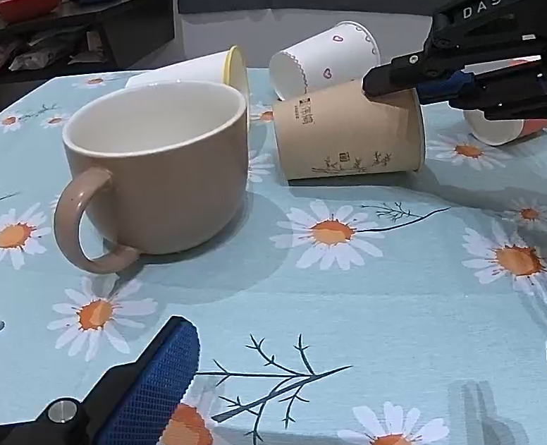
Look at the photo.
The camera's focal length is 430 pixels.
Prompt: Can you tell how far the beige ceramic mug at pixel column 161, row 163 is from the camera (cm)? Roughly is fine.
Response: 18

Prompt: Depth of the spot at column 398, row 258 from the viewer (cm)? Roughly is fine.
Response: 22

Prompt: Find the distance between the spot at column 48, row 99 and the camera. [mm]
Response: 468

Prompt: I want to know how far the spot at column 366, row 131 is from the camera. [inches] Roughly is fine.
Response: 10

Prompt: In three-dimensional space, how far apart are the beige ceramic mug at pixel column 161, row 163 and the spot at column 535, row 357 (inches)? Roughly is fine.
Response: 7

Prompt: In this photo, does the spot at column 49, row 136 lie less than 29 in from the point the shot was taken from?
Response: yep

